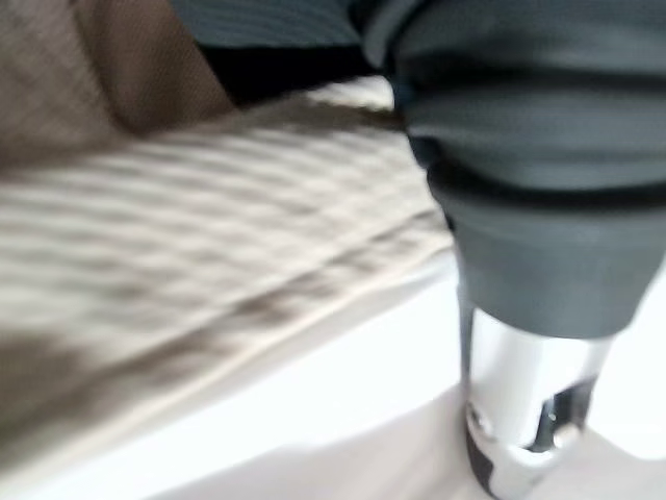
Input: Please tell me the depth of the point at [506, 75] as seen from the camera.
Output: Somewhere near 6.1 cm.
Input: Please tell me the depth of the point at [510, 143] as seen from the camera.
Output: Somewhere near 6.6 cm.
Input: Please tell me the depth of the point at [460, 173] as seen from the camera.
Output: Somewhere near 7.9 cm.
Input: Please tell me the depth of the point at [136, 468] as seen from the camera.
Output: Somewhere near 8.8 cm.
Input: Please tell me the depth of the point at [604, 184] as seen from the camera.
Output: Somewhere near 7.3 cm.
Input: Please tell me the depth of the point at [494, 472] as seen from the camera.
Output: Somewhere near 12.0 cm.
